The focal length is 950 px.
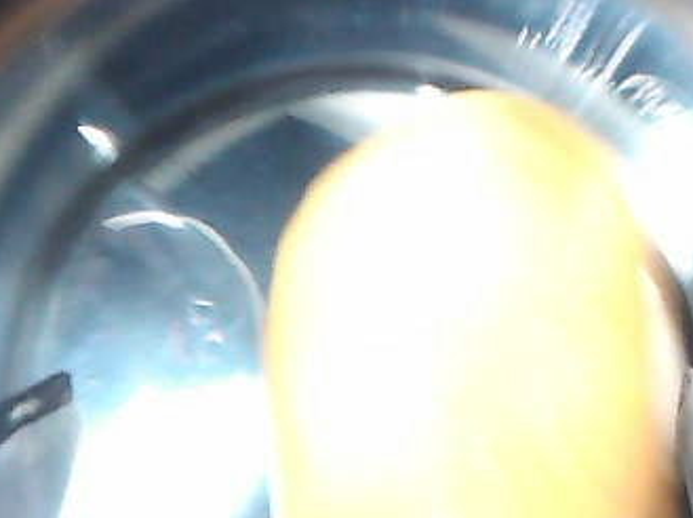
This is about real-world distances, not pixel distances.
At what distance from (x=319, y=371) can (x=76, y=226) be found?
99mm

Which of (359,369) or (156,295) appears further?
(156,295)

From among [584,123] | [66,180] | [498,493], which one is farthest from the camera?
[66,180]

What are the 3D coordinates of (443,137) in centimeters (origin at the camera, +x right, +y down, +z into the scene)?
(1.2, -1.5, 11.6)

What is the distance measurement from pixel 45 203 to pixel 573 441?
0.12 metres

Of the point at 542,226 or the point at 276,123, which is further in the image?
the point at 276,123

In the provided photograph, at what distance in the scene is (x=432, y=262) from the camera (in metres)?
0.11

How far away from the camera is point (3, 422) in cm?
11.3

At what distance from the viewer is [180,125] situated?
0.619ft

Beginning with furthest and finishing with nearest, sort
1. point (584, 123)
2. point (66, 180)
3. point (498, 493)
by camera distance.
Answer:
point (66, 180), point (584, 123), point (498, 493)

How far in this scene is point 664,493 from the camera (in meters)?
0.11

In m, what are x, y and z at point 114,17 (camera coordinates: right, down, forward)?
(-0.041, -0.043, 0.169)

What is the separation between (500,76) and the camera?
0.17 meters

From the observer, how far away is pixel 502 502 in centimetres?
10.7

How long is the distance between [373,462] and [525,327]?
2.3 centimetres

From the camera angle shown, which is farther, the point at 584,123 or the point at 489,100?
the point at 584,123

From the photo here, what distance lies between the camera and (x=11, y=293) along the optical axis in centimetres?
19.2

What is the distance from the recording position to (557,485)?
0.356 ft

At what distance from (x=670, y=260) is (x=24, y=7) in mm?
122

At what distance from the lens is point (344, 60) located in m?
0.18

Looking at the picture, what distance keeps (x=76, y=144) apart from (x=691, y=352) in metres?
0.12

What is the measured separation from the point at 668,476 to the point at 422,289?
3.7cm

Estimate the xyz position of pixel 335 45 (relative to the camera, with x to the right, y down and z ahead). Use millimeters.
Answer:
(-2, -41, 179)
